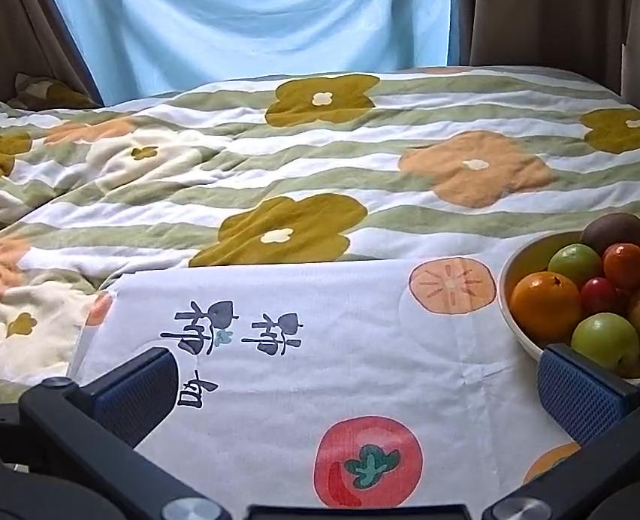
I need to know if the flowered quilt at 292,170 is closer than 59 inches to the camera.
[1] No
[2] Yes
2

The spot at 617,29 and the spot at 206,182: which is further from the camera?
[1] the spot at 206,182
[2] the spot at 617,29
2

How far into the scene is the spot at 214,262, counting from the camera?
[1] 35.4 inches
[2] 155.8 inches
[3] 74.2 inches
1

At what distance from the camera does the spot at 276,469 appear?
[1] 4.3 inches
[2] 15.1 inches
[3] 8.1 inches
[4] 28.5 inches
2

